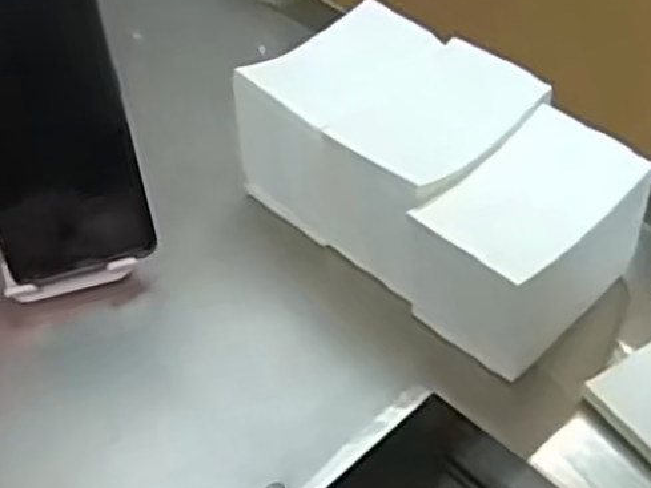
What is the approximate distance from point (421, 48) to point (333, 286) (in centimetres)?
13.8

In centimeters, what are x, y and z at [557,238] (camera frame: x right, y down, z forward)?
(10.3, -0.3, 42.1)

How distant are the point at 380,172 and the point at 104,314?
0.180 m

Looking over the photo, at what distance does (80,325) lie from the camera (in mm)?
526

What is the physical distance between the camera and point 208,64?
66.8cm

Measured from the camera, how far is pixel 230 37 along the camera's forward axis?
69.3 cm

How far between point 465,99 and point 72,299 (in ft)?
0.780

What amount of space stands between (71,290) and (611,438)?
285 millimetres

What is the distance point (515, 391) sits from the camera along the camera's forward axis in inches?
18.36

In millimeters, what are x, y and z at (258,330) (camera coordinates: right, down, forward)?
(-36, 47, 521)

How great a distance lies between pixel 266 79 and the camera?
1.653ft

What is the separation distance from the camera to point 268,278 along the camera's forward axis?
534 mm

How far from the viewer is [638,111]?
49.5cm

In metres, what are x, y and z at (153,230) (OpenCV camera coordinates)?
(-0.091, -0.007, 0.513)

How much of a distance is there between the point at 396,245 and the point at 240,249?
0.357 ft

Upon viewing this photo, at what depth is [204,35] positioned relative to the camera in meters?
0.691

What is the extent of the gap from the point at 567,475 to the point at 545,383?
2.02 inches

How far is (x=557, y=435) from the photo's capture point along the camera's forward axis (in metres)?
0.443
